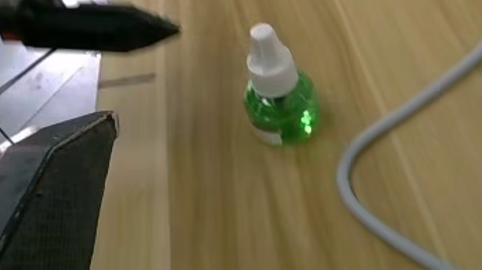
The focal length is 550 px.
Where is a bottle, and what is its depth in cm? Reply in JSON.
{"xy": [280, 95], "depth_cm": 32.8}
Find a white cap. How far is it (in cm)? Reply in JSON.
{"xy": [271, 65], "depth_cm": 31.8}
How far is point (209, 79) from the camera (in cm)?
40.2
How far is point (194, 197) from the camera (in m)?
0.332
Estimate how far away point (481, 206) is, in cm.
28.3
